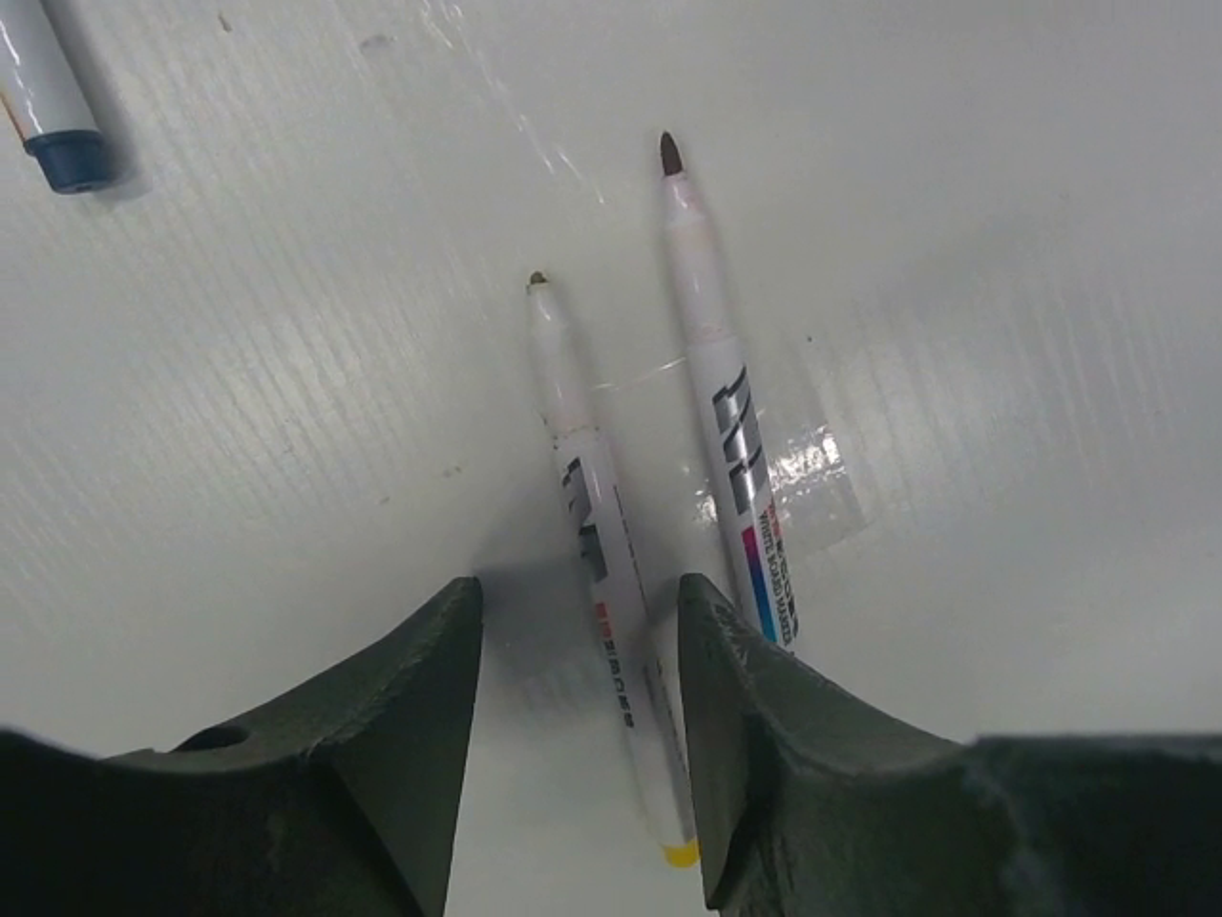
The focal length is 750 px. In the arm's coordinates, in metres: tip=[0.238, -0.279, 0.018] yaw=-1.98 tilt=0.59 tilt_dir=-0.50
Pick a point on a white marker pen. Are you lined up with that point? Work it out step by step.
White marker pen: pixel (583, 457)
Where the gripper would land: (579, 590)
Offset right in the picture ≈ 0.001 m
Offset up in the picture ≈ 0.028 m
Picture right, in the arm's axes = (cos(yaw), sin(yaw)) = (cos(-1.98), sin(-1.98)) = (-0.398, -0.917)
Picture up, in the arm's axes = (-sin(yaw), cos(yaw)) = (0.917, -0.398)
Move = offset right × picture right + offset up × picture up = 0.001 × (-0.398, -0.917) + 0.028 × (0.917, -0.398) = (0.025, -0.012) m
Goal = tip + move = (0.238, -0.279) + (0.025, -0.012) = (0.263, -0.291) m
Length of the move = √(0.025² + (-0.012)²) = 0.028 m
Lined up (within 0.02 m)? 0.028 ≥ 0.02, so no
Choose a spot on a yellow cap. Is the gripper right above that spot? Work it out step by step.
Yellow cap: pixel (684, 854)
Where the gripper would land: (579, 590)
Offset right in the picture ≈ 0.024 m
Offset up in the picture ≈ -0.067 m
Picture right, in the arm's axes = (cos(yaw), sin(yaw)) = (cos(-1.98), sin(-1.98)) = (-0.398, -0.917)
Picture up, in the arm's axes = (-sin(yaw), cos(yaw)) = (0.917, -0.398)
Move = offset right × picture right + offset up × picture up = 0.024 × (-0.398, -0.917) + (-0.067) × (0.917, -0.398) = (-0.071, 0.005) m
Goal = tip + move = (0.238, -0.279) + (-0.071, 0.005) = (0.167, -0.274) m
Length of the move = √((-0.071)² + 0.005²) = 0.071 m
Lined up (within 0.02 m)? 0.071 ≥ 0.02, so no
